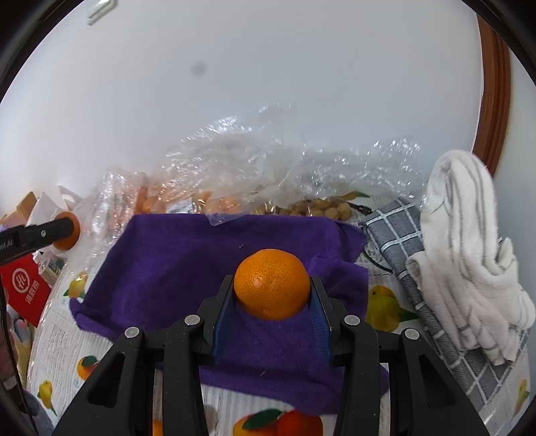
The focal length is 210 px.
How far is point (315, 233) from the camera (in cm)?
26.6
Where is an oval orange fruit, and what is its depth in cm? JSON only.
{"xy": [272, 286], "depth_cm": 9.8}
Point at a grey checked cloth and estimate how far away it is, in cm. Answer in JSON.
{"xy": [393, 227], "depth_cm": 24.1}
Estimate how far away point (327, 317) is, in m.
0.078
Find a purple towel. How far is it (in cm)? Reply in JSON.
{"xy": [168, 262], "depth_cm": 27.4}
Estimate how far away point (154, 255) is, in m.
0.284
